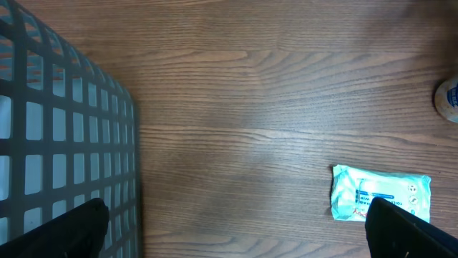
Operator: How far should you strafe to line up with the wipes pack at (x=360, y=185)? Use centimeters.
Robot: Around 17.7 centimeters right.
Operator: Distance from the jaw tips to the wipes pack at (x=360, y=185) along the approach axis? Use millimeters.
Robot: Close to 178 millimeters.
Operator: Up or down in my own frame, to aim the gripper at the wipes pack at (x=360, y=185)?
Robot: The gripper should go down.
